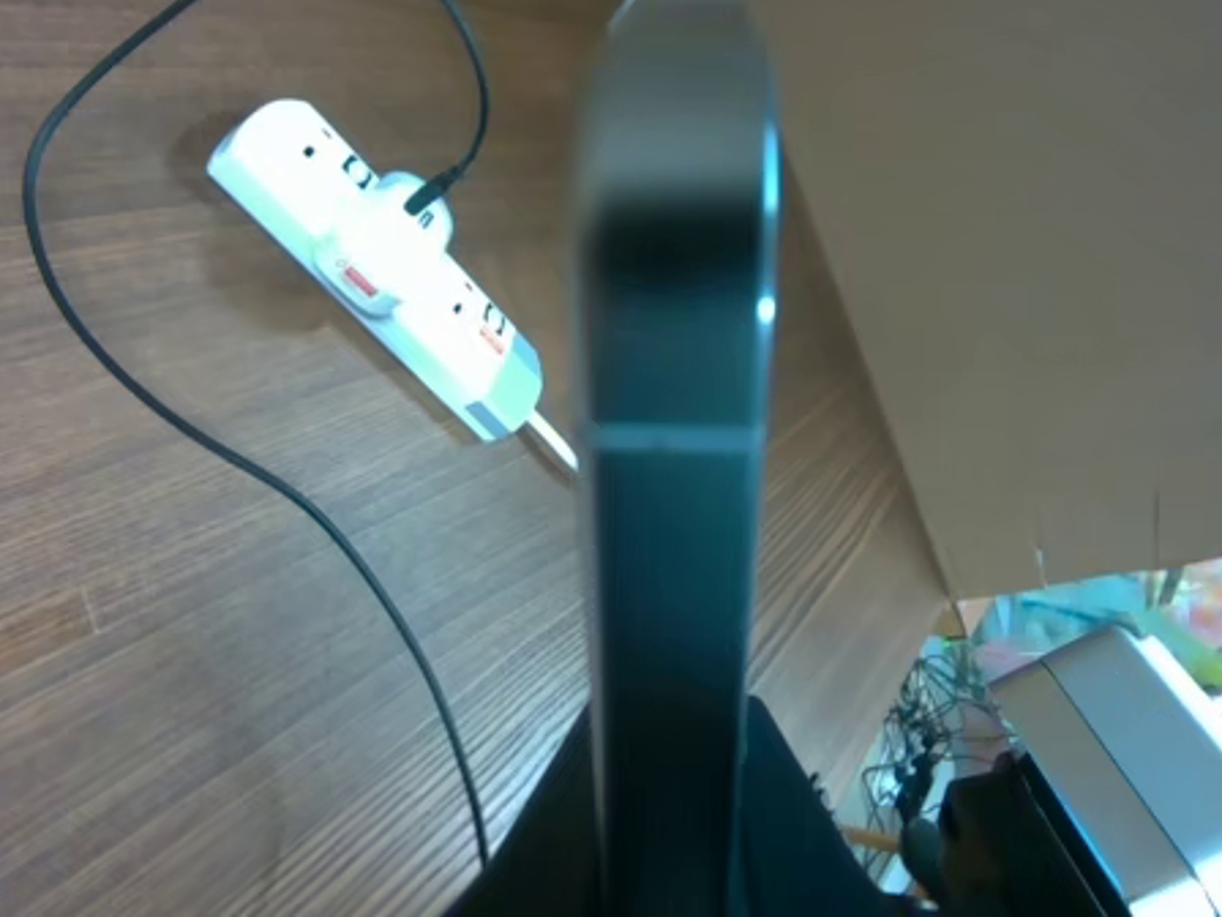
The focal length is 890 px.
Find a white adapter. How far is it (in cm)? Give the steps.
Position in the image: (331, 208)
Edge pixels: (252, 116), (539, 395)
Apparent size = √((539 − 252)² + (395 − 116)²) = 400 px
True size ≈ 20.4 cm
Depth = focal length × true size / apparent size = 890 × 20.4 / 400 = 45.4 cm
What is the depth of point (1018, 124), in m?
0.786
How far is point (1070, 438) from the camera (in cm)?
86.1
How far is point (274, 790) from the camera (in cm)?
37.5
